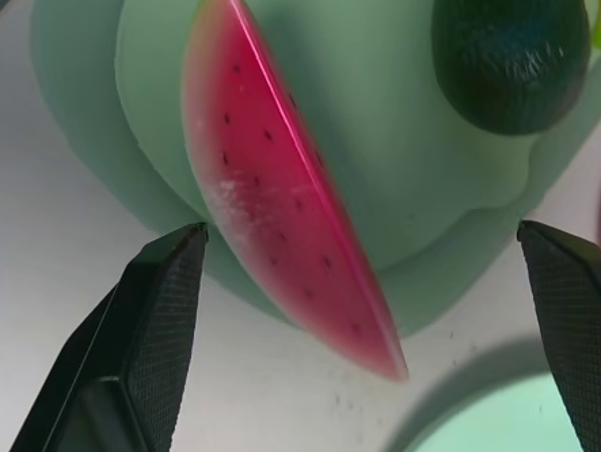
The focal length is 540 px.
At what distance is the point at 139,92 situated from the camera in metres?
0.200

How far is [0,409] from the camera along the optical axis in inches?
8.02

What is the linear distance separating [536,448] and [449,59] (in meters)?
0.180

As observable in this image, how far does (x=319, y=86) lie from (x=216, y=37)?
7.5cm

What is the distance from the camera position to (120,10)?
19.5cm

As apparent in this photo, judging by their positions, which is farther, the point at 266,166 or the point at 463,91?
the point at 463,91

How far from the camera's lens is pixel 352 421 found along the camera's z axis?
8.95 inches

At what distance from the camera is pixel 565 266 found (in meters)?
0.100

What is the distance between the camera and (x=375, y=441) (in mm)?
230

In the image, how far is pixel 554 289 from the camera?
0.105m

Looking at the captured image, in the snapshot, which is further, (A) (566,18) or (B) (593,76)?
(B) (593,76)

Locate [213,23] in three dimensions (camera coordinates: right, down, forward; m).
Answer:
(-0.024, -0.055, 0.145)

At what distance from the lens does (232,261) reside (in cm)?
21.3

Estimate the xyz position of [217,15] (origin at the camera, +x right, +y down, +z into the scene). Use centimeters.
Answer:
(-2.2, -5.7, 14.3)

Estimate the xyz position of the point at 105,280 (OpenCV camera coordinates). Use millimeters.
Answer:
(-74, 21, 206)

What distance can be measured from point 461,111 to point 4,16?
17.2 centimetres

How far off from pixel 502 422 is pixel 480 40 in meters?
0.166

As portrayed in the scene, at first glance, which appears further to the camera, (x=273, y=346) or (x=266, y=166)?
(x=273, y=346)

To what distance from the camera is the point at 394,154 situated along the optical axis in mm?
222

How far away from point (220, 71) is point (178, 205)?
2.88 inches

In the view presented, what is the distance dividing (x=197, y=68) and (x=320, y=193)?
0.052 meters
